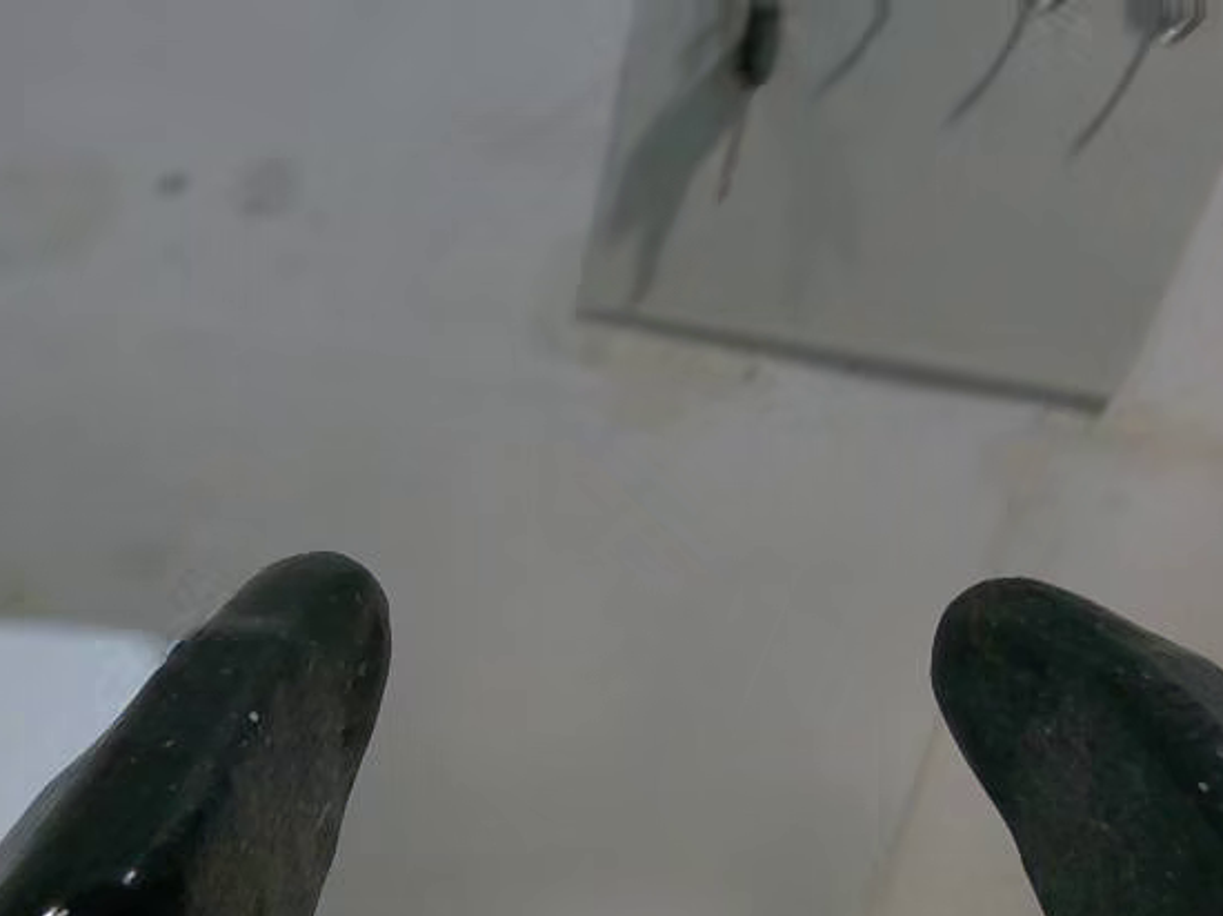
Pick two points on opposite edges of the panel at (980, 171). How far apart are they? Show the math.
True span: about 29.0 cm
Edges: (613, 112), (1206, 208)
Span in pixels = sqrt((1206 - 613)^2 + (208 - 112)^2) = 601 px
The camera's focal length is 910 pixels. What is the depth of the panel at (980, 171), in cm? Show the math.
Depth = focal length * true span / span in pixels = 910 * 29.0 / 601 = 43.9 cm
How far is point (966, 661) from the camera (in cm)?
9.6
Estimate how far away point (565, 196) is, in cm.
40.7
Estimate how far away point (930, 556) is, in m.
0.511
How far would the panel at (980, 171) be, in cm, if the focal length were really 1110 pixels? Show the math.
Depth = focal length * true span / span in pixels = 1110 * 29.0 / 601 = 53.6 cm
